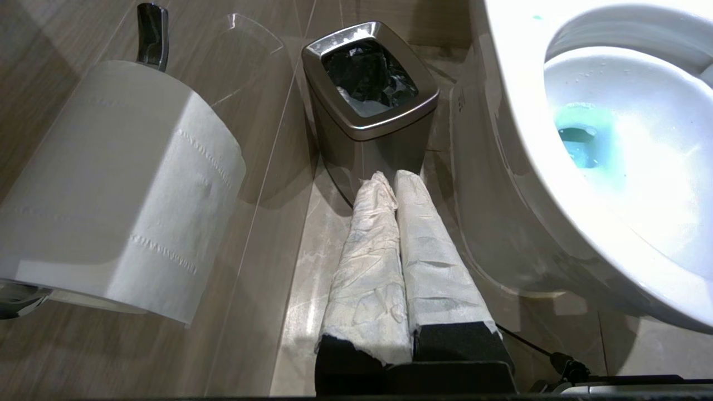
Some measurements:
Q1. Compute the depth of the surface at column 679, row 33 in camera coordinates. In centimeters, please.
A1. 48.6 centimeters

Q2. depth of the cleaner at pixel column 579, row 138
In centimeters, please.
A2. 62.3 centimeters

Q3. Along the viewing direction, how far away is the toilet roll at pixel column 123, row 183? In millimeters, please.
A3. 144 millimeters

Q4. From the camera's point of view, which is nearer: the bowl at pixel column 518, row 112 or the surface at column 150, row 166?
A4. The surface at column 150, row 166

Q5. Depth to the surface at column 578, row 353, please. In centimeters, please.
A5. 67.4 centimeters

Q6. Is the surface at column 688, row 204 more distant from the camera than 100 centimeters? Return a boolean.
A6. False

